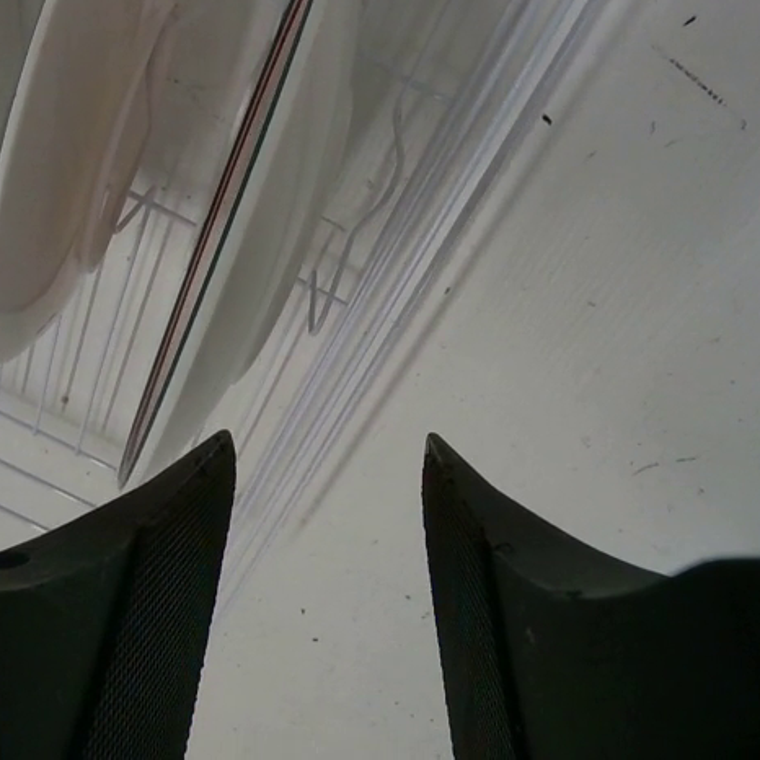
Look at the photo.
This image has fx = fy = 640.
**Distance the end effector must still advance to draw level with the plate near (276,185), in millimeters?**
44 mm

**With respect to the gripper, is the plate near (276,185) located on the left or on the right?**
left

